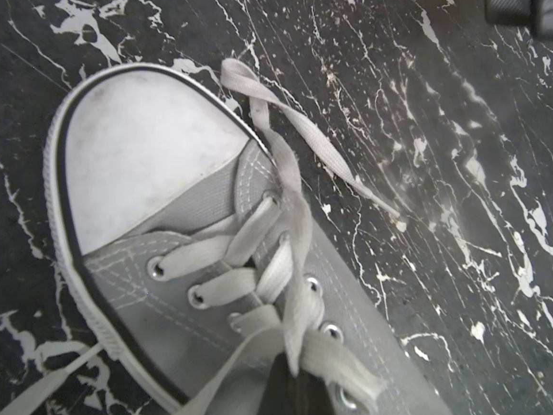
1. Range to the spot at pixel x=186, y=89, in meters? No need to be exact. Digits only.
0.12
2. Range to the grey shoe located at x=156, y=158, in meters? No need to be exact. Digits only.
0.11
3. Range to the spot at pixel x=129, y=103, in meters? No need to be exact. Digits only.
0.11
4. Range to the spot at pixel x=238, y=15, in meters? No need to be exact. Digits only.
0.19
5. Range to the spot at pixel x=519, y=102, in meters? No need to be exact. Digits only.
0.25
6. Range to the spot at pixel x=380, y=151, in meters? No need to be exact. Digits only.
0.19
